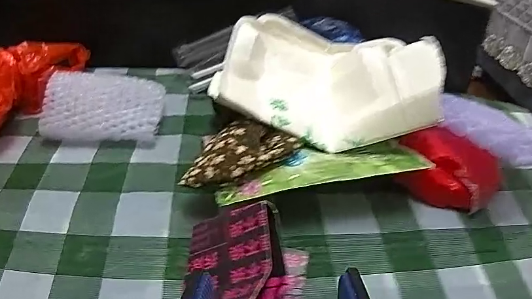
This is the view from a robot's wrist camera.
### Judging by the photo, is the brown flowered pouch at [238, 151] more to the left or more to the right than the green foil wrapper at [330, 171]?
Left

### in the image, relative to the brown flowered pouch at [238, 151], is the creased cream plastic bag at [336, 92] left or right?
Right

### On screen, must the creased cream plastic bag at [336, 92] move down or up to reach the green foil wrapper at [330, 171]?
Down

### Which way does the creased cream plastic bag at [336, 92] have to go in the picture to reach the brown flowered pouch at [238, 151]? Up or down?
Down

